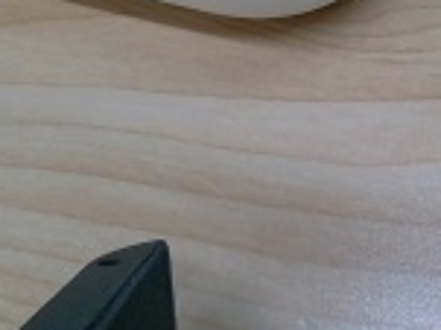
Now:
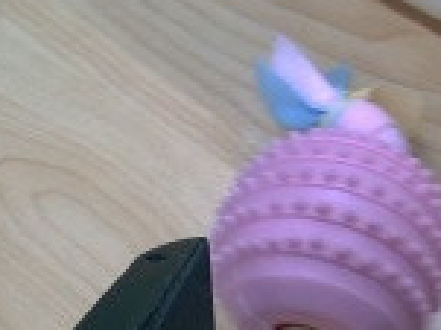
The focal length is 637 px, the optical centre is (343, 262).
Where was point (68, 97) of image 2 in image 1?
out of view
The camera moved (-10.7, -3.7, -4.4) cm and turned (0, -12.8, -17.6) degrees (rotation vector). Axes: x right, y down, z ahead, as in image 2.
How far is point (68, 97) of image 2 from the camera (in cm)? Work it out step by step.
In image 1: out of view, so can't triangulate
Depth: about 22.1 cm
